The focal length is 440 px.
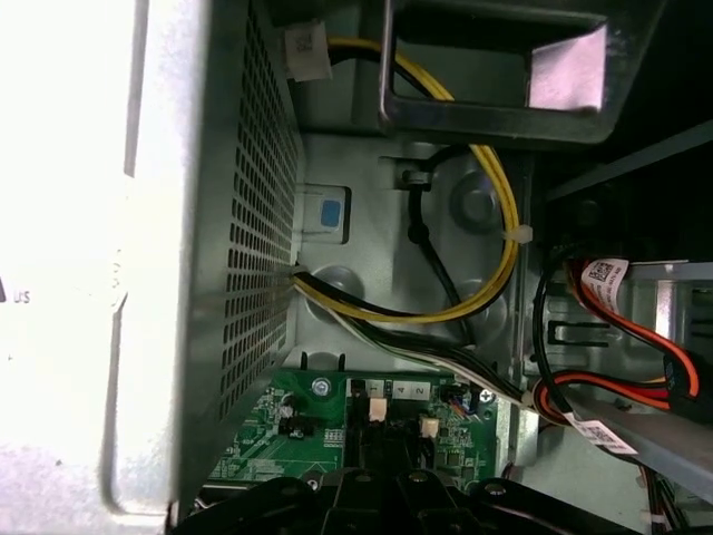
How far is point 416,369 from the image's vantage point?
201 mm

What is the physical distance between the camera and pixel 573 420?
0.436ft

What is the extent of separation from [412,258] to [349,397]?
2.73 inches

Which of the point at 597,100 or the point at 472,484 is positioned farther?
the point at 472,484

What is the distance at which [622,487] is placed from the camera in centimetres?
21.6

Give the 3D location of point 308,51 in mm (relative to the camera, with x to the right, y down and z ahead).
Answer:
(-12, -58, 115)

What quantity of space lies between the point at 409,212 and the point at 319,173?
0.046m

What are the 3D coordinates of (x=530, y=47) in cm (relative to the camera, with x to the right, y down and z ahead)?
(2.5, -3.2, 6.1)

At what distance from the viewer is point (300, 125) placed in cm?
19.8

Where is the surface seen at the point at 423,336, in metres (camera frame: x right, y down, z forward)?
(0.032, 0.029, 0.204)

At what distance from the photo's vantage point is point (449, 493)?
0.342 ft

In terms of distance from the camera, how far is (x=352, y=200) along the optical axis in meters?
0.206

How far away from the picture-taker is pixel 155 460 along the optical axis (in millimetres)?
51

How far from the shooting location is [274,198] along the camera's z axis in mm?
116

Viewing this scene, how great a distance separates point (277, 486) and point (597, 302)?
0.113 metres

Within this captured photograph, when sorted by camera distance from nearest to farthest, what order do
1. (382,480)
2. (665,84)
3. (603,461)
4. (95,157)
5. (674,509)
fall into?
1. (95,157)
2. (382,480)
3. (665,84)
4. (674,509)
5. (603,461)

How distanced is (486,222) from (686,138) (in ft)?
0.310

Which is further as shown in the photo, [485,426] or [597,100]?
[485,426]

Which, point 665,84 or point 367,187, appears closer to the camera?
point 665,84

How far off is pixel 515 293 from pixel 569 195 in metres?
0.051

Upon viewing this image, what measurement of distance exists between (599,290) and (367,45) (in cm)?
10.3

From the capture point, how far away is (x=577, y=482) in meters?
0.214

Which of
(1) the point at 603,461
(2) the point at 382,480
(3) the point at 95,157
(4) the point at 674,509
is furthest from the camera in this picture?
(1) the point at 603,461
